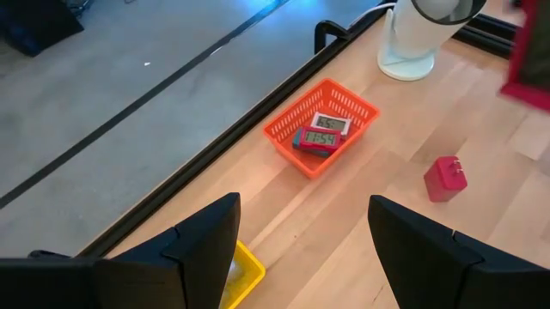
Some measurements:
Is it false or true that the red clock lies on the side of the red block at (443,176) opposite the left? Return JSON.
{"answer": "false"}
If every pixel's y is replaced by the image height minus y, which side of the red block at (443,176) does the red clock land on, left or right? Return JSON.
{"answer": "left"}
